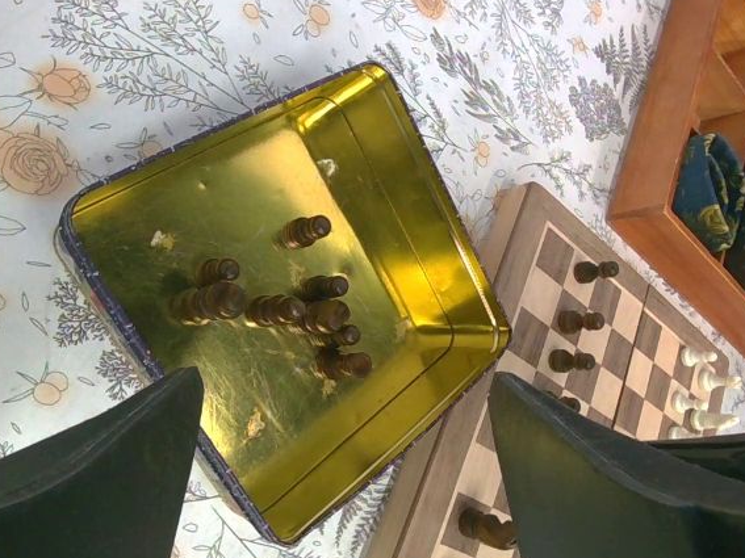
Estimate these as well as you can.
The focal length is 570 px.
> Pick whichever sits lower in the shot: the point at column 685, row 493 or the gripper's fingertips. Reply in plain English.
In the shot, the point at column 685, row 493 appears lower than the gripper's fingertips.
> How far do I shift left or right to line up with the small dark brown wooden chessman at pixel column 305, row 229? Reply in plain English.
Measured sideways from the fingers, the position of the small dark brown wooden chessman at pixel column 305, row 229 is 0.024 m to the left.
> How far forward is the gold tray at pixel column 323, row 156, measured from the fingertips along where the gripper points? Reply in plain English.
The approach depth from the fingertips to the gold tray at pixel column 323, row 156 is about 0.183 m.
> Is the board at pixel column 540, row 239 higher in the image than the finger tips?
Yes.
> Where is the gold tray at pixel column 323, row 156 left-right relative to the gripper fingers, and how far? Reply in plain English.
The lateral shift required before the jaws line up with the gold tray at pixel column 323, row 156 is 0.016 m to the left.
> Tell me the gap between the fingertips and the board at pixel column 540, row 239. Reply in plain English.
The distance from the fingertips to the board at pixel column 540, row 239 is 0.265 m.
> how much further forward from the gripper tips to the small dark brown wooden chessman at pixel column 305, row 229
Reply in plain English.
The along-axis distance from the fingertips to the small dark brown wooden chessman at pixel column 305, row 229 works out to 0.136 m.
